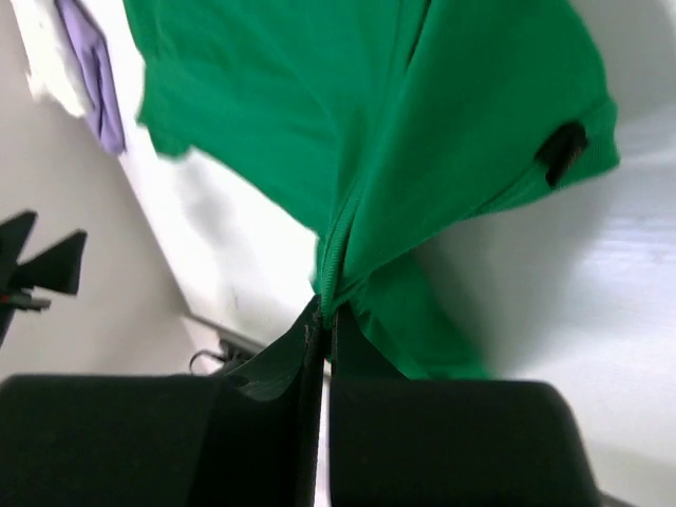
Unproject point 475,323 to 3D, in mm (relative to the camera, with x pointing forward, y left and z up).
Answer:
(270, -84, -48)

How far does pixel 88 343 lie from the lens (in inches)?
30.00

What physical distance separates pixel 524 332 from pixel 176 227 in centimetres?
55.8

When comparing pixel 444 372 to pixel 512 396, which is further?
pixel 444 372

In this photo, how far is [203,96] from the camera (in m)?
0.364

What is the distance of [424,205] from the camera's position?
15.6 cm

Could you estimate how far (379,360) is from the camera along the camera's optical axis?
0.089 m

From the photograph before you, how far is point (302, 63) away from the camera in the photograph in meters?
0.270

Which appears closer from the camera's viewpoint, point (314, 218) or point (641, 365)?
point (641, 365)

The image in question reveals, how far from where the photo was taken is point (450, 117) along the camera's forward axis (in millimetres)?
162

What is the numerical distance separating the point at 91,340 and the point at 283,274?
0.539m

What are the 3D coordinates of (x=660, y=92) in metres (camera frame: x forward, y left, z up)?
(0.150, -0.115, 0.058)

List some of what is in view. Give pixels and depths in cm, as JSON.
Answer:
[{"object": "lavender t-shirt", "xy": [95, 79], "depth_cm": 57.9}]

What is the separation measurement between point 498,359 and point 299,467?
23.5 centimetres

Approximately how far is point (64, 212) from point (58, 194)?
33mm

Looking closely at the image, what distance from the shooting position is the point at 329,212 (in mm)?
319

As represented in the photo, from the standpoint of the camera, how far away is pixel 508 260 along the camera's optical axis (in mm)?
230

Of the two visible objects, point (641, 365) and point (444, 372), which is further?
point (444, 372)
